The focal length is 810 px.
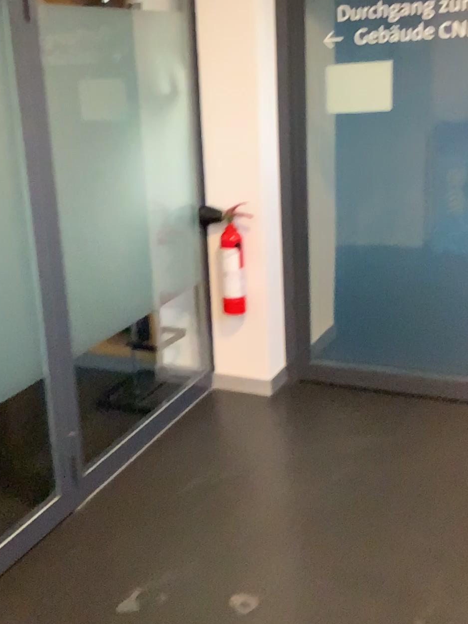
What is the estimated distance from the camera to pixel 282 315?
150 inches

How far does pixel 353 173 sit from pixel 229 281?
0.75m

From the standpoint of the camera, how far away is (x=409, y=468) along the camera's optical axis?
315 cm

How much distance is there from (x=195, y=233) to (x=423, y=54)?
50.3 inches

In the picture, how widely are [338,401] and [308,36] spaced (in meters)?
1.79

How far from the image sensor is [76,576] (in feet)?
8.41

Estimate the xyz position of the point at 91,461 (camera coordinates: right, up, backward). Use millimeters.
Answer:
(-568, -593, -3228)

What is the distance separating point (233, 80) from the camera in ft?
11.5

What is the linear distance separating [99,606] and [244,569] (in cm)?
46

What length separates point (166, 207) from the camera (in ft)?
12.4

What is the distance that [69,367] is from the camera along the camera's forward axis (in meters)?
2.86

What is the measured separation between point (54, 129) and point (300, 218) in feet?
4.98

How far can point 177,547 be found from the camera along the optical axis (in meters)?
2.71

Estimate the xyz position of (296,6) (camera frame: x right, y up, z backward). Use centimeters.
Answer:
(31, 150, -389)

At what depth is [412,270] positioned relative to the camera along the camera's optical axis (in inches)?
146

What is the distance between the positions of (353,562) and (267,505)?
0.43m

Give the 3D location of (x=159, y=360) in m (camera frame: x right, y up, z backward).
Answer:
(-0.38, -0.25, -4.10)

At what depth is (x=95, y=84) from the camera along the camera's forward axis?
2857 mm
